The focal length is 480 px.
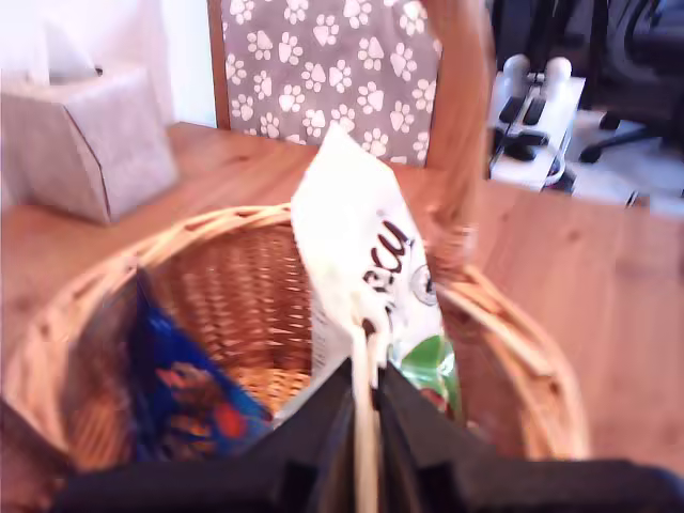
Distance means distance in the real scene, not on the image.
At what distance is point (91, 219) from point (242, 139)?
0.716 ft

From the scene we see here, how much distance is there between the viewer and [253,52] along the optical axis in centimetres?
58.0

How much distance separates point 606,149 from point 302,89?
237.1 cm

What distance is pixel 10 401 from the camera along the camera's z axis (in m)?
0.16

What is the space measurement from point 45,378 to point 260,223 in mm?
120

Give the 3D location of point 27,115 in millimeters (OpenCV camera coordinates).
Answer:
(-280, -127, 421)

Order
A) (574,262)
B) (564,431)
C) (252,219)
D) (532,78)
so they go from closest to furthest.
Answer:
(564,431), (252,219), (574,262), (532,78)

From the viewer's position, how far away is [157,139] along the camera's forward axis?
48.3cm

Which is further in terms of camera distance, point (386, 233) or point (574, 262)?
point (574, 262)

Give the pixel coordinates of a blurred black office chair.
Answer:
(625, 63)

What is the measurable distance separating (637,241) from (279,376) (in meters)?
0.32

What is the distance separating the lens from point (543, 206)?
0.46 m

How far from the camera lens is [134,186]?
18.75 inches

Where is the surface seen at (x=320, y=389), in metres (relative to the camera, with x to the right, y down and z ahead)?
(-0.006, 0.028, 0.107)

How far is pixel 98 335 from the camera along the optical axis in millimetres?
221

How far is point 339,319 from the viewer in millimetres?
123

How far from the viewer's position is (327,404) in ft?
0.33
